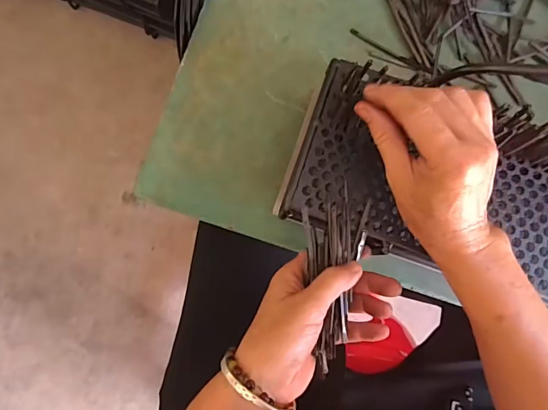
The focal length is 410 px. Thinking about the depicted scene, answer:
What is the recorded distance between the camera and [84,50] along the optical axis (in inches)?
40.88

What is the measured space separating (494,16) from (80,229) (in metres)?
0.938

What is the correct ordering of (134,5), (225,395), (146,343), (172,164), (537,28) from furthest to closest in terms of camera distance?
(146,343) > (134,5) > (537,28) > (172,164) > (225,395)

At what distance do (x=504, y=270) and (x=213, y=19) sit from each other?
0.361 meters

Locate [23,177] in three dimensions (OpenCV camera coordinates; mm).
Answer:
(-620, -67, 1011)

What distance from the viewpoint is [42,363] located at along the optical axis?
0.953 metres

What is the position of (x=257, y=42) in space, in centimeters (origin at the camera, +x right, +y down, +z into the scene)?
(-1.7, -17.2, 43.1)

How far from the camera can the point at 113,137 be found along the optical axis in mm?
1016

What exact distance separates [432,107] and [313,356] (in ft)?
0.655

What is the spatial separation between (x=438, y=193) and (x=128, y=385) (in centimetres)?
94.9

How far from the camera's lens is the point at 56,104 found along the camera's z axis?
3.340ft

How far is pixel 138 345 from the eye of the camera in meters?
0.976

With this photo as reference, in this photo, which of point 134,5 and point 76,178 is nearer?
point 134,5

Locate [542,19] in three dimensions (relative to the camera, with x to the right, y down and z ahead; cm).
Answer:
(29.9, -20.7, 45.3)

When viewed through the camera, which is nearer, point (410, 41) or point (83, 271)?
point (410, 41)

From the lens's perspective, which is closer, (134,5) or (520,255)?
(520,255)

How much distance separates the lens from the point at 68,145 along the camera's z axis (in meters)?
1.005

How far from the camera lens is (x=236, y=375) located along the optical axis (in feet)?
0.892

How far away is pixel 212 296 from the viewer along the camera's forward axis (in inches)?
19.89

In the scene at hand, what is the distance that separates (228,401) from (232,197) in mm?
198

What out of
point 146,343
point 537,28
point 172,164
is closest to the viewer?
point 172,164

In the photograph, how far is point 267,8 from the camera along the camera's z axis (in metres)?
0.437

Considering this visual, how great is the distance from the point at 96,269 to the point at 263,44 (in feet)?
2.495
